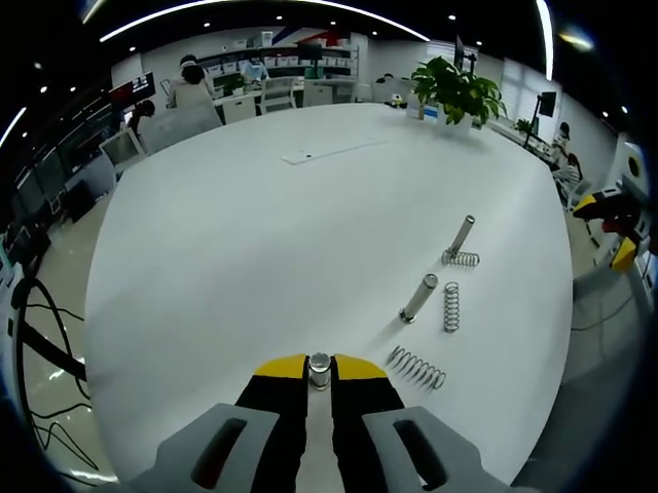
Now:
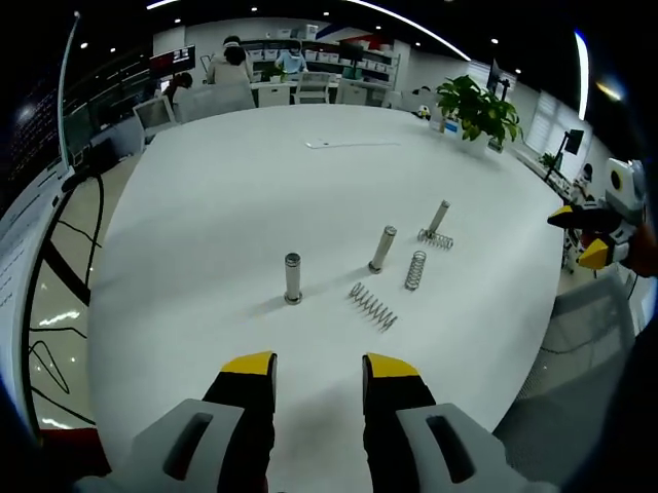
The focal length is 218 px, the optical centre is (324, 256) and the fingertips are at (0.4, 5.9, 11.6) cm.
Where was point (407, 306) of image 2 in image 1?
[451, 356]
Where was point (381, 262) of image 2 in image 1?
[416, 311]
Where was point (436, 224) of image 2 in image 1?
[459, 242]
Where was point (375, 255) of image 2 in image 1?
[408, 305]
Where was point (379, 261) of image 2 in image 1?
[414, 311]
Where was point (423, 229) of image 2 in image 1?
[445, 250]
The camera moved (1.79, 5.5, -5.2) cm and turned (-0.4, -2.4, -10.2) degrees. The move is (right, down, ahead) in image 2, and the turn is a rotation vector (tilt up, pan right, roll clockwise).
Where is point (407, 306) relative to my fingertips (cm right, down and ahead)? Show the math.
Same point in image 1: (451, 356)
Lens distortion: too large to triangulate
Depth by eye ~ 20.8 cm
Right of the camera ~ 8.6 cm
Down from the camera ~ 5.2 cm
From the fingertips = (right, down, depth) - fingertips = (8.6, 5.2, 20.8) - (0.4, 5.9, 11.6) = (8.2, -0.7, 9.2) cm
Is that point where the fingertips would close? no
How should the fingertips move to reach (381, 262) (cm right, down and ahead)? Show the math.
Same point in image 1: (416, 311)
Lens distortion: too large to triangulate
Depth by eye ~ 22.3 cm
Right of the camera ~ 6.0 cm
Down from the camera ~ 0.6 cm
From the fingertips = (right, down, depth) - fingertips = (6.0, 0.6, 22.3) - (0.4, 5.9, 11.6) = (5.6, -5.3, 10.7) cm
Is that point where the fingertips would close? no
